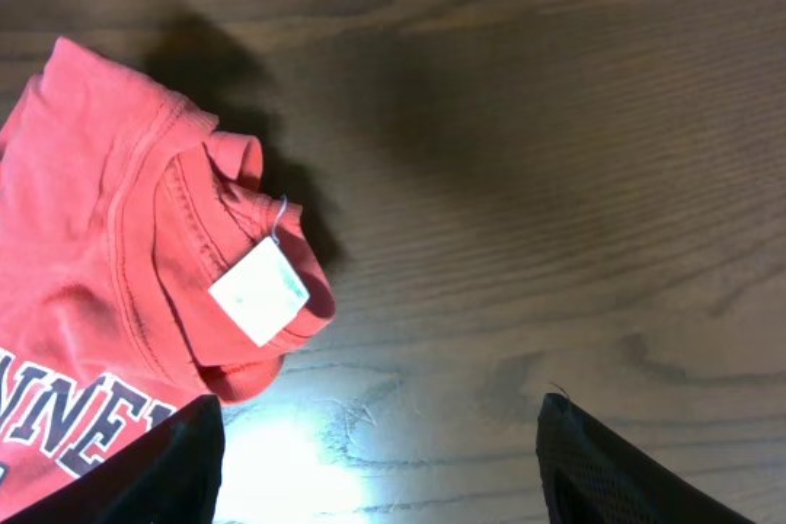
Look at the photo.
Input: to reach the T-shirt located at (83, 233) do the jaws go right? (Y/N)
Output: N
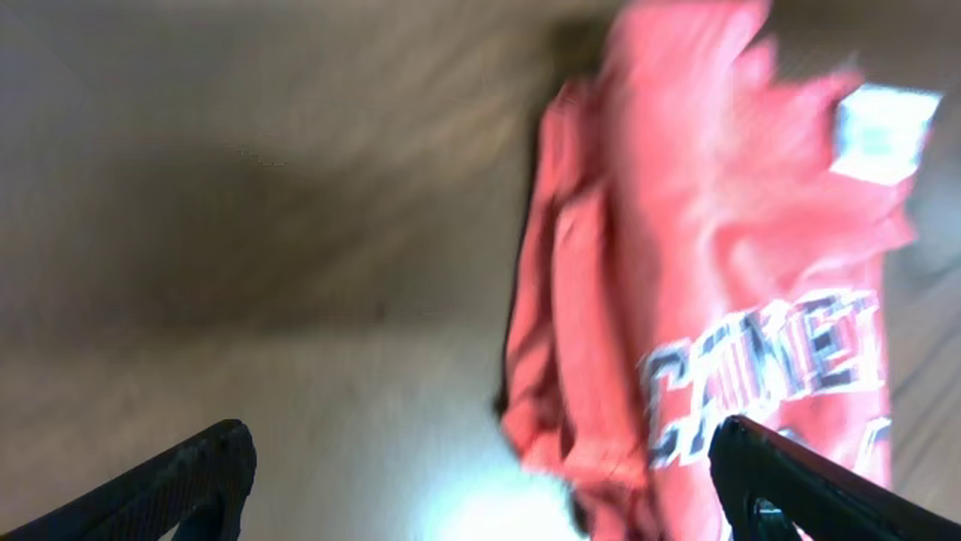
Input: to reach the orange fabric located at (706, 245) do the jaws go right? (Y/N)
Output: Y
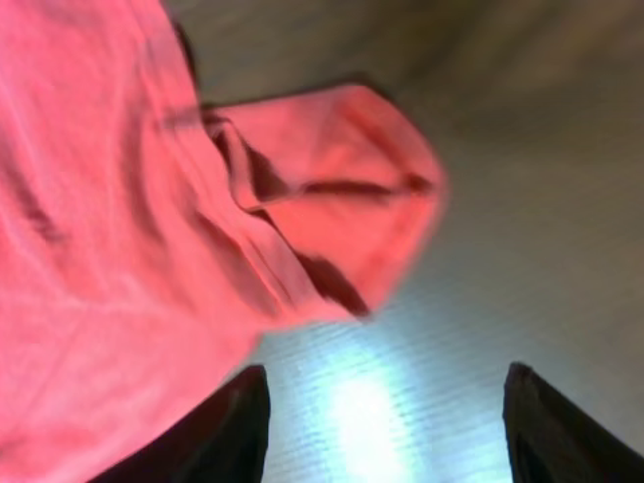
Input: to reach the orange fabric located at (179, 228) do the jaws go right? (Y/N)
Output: N
